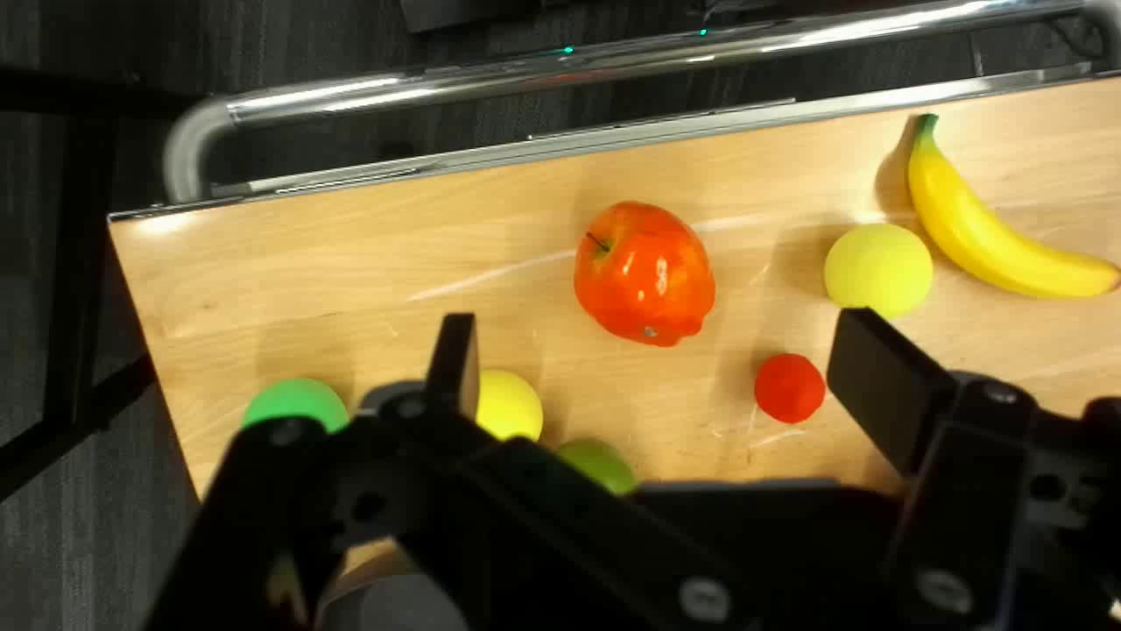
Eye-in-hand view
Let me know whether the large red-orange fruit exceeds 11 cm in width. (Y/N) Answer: N
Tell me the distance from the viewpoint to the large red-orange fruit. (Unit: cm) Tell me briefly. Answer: Roughly 34 cm from the viewpoint.
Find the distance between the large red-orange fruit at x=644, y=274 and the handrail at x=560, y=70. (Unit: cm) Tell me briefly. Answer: ~16 cm
